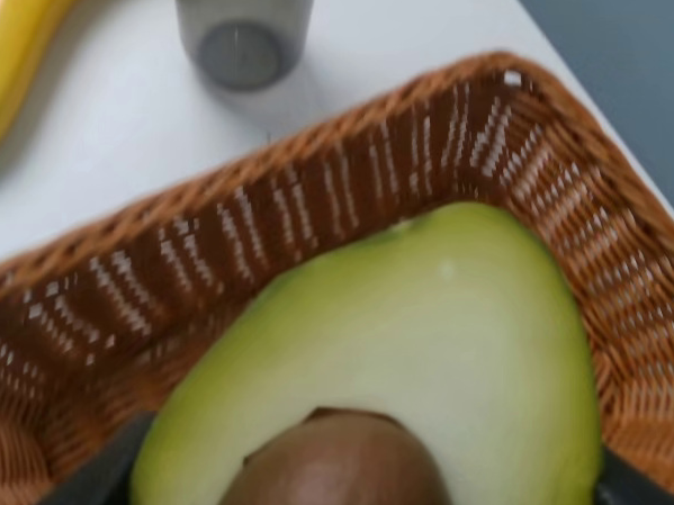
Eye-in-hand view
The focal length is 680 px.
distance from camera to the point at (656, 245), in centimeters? 27.5 centimeters.
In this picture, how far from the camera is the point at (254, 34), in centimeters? 30.6 centimeters.
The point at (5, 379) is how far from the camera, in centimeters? 24.7 centimeters.
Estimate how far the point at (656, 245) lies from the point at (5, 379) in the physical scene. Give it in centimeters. 25.2 centimeters.
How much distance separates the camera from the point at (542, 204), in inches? 12.3 inches.
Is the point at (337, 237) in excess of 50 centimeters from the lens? No.
